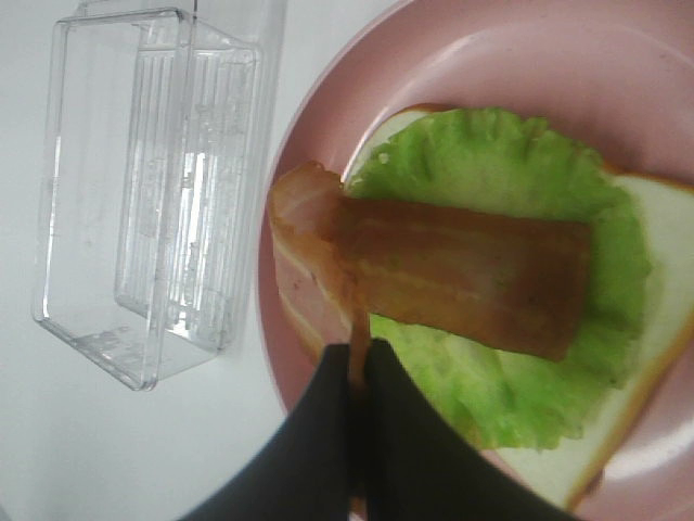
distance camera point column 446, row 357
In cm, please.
About 18.8 centimetres
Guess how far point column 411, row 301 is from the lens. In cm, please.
About 19.2 centimetres
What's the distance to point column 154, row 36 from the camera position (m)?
About 0.341 metres
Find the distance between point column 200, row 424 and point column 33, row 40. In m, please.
About 0.353 metres
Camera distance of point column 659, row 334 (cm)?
About 15.1 centimetres
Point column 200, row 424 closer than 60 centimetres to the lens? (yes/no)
Yes
